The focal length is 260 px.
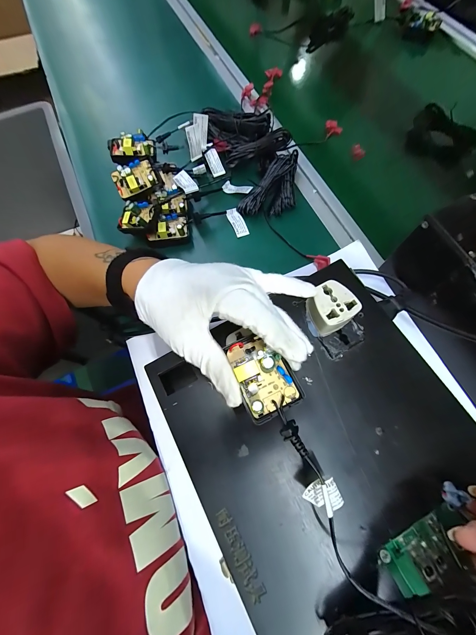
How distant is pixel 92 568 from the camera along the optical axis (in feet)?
0.592

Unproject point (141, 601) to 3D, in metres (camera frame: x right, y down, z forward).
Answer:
(-0.067, 0.198, 0.188)

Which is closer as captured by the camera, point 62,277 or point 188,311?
point 188,311

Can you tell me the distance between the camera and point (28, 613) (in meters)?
0.146

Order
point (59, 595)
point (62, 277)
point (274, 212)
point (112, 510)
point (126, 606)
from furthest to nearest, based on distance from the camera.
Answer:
point (274, 212), point (62, 277), point (112, 510), point (126, 606), point (59, 595)

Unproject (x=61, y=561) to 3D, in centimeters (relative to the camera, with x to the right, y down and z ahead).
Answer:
(-11.0, 15.2, 17.0)

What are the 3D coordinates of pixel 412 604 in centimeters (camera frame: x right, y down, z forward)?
(10.4, 17.0, 15.6)

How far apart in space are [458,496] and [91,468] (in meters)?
0.281

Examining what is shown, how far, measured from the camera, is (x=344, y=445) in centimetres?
21.4

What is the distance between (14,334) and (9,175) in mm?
544

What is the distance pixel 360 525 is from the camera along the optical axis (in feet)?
0.642

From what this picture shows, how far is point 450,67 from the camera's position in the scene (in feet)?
1.840

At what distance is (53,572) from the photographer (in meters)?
0.164

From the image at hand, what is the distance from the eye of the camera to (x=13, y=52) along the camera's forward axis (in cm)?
73.0

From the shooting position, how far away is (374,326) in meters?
0.249

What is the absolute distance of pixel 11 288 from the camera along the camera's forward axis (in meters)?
0.242

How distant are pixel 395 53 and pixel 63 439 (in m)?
0.902

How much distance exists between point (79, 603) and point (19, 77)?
1.085m

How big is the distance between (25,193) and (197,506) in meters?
0.735

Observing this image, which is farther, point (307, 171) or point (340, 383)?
point (307, 171)

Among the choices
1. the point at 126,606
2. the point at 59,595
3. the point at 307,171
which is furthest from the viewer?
the point at 307,171

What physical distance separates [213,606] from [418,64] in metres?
0.996

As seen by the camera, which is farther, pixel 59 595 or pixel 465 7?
pixel 465 7
